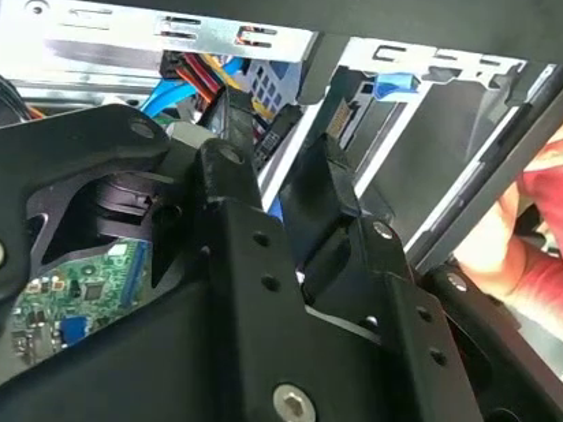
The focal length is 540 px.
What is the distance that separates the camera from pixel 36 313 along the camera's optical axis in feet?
1.482

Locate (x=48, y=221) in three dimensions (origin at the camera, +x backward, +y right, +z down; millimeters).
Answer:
(-91, -40, 2)

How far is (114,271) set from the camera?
0.453 meters

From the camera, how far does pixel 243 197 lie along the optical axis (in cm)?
10.8

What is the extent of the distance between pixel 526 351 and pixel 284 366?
0.063 meters

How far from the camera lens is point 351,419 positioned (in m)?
0.079

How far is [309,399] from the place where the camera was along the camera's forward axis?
0.070 m

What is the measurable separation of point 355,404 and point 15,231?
55 mm

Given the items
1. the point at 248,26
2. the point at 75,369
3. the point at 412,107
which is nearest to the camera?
the point at 75,369

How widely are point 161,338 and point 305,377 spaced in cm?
2.0

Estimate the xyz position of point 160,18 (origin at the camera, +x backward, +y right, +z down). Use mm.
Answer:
(-127, -29, -47)

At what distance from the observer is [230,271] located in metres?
0.083

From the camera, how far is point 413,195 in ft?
0.934

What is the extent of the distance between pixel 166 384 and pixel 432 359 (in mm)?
44

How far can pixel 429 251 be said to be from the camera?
0.277 meters

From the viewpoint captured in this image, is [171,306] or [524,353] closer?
[171,306]

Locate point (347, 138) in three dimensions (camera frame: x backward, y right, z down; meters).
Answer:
(-0.217, 0.026, -0.029)

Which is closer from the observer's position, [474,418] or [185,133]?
[474,418]

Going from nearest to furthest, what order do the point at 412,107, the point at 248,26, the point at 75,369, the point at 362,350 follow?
the point at 75,369
the point at 362,350
the point at 248,26
the point at 412,107

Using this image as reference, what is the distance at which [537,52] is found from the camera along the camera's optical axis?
19.0 cm

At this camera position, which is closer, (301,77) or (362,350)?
(362,350)

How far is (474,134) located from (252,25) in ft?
0.457
